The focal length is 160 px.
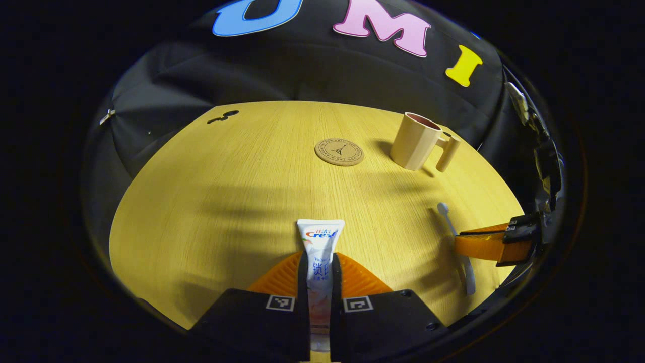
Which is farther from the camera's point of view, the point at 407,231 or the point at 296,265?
the point at 407,231

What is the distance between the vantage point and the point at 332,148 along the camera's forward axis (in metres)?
0.29

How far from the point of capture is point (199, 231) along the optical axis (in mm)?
144

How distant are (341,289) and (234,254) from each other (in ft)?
0.39

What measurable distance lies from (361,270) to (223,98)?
0.67 m

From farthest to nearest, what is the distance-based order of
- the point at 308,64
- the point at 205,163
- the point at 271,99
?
the point at 271,99 → the point at 308,64 → the point at 205,163

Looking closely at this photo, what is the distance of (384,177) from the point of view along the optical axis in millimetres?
254

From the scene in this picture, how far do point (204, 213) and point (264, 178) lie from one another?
102 millimetres

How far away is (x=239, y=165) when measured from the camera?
233 mm

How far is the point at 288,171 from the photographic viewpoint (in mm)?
235

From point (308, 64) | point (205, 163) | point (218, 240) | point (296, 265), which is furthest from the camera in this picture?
point (308, 64)

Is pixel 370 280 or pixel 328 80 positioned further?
pixel 328 80

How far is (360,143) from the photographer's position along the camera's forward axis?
0.33 meters

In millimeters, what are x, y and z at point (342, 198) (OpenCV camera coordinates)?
(26, 19, 210)

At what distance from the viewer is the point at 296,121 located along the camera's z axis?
1.225 feet

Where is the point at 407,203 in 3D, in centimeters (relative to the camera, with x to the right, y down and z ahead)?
(12.7, 3.0, 21.7)

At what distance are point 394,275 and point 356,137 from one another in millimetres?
311

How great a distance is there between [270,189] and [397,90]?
59.8 centimetres

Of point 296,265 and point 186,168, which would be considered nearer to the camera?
point 296,265

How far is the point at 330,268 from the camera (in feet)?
0.38

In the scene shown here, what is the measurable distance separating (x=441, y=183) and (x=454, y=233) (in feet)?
0.44

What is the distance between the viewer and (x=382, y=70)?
1.270ft

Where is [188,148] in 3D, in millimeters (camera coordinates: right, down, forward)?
(-295, -93, 252)
